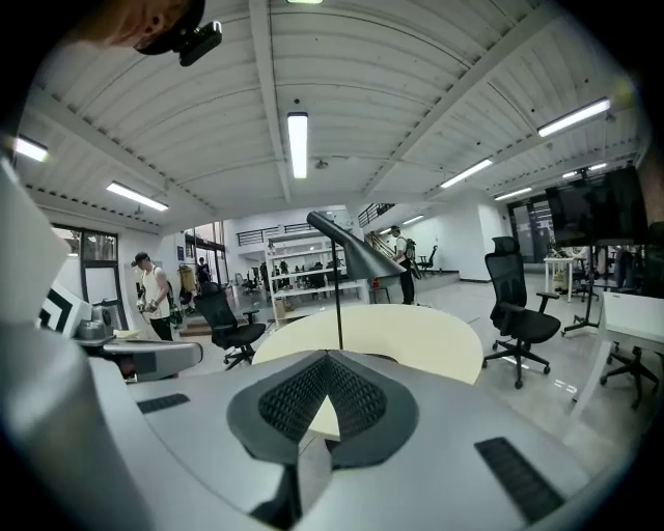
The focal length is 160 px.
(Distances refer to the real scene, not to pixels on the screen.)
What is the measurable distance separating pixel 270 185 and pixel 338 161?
150.9 centimetres

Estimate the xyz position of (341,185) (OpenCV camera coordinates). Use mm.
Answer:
(325, -2099, 3502)

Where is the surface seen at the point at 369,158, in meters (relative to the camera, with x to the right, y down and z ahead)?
(0.714, -1.961, 2.312)

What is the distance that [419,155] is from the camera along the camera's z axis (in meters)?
2.348

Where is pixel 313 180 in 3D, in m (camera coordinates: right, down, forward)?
(-0.319, -1.988, 3.140)

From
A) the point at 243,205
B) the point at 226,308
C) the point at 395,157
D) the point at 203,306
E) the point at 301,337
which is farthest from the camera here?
the point at 243,205

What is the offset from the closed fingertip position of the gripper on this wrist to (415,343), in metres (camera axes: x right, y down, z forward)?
(0.379, 0.255, 0.479)

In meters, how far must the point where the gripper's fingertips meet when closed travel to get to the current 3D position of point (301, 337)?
0.790

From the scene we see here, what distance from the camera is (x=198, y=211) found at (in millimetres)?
3064

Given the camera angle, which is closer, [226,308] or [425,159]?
[226,308]

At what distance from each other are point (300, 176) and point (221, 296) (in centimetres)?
216.1

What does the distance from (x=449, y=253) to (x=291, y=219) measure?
6.428 m

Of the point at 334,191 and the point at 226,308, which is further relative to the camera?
the point at 334,191

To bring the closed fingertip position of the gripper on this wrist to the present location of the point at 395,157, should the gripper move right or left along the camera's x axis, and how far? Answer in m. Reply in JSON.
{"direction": "right", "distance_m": 1.213}

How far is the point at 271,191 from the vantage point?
3255 millimetres

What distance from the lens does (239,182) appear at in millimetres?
2563

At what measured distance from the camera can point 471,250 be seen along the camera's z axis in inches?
155.21

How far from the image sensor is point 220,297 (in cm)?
190.6

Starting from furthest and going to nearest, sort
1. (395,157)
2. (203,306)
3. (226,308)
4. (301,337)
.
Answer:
(395,157) > (226,308) > (203,306) > (301,337)

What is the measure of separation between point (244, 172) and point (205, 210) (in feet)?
5.136

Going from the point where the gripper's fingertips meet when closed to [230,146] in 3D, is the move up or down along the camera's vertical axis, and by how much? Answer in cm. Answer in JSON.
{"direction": "up", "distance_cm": 181.0}

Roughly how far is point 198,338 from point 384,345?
3.926 m

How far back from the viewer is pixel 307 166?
2559 mm

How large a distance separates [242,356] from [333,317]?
154.5 cm

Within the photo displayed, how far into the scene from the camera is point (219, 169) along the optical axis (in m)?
2.035

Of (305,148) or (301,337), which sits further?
(305,148)

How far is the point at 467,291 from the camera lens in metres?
3.369
